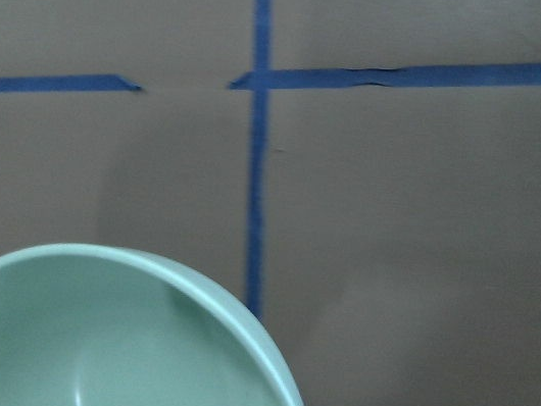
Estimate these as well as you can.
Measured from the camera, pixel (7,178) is 31 centimetres away.
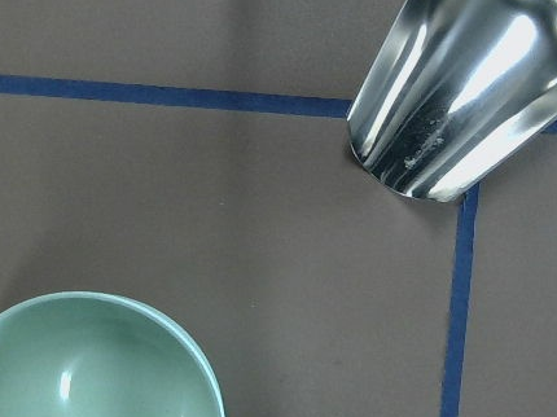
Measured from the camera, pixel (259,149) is 33 centimetres away.
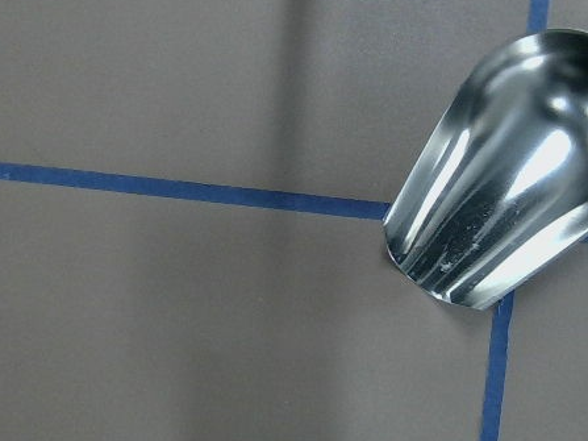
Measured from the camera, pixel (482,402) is 32 centimetres away.
